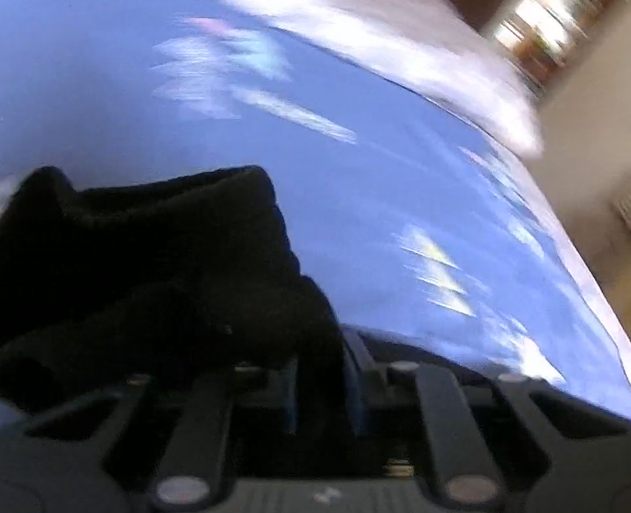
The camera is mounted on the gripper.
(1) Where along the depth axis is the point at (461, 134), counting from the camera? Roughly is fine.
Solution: Looking through the camera, the point at (461, 134) is about 965 mm away.
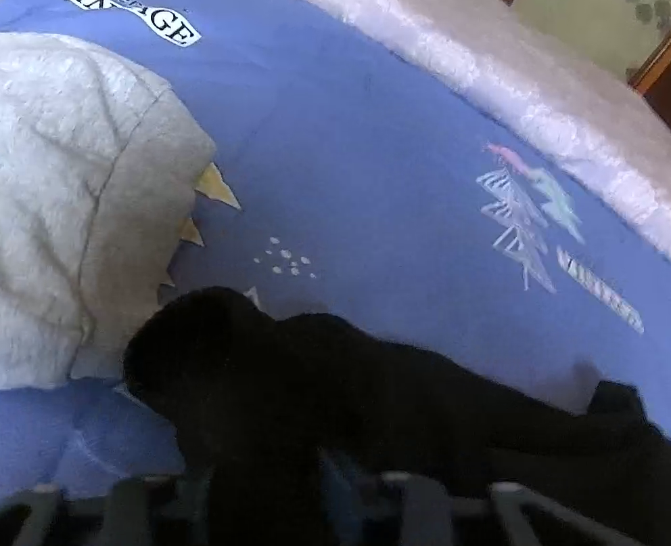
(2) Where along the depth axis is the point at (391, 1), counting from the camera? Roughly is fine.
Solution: Looking through the camera, the point at (391, 1) is about 734 mm away.
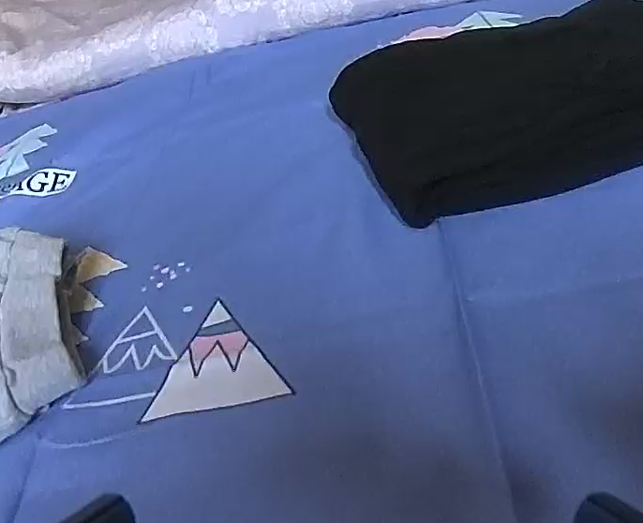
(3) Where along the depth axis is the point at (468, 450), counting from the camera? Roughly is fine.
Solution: Looking through the camera, the point at (468, 450) is about 297 mm away.
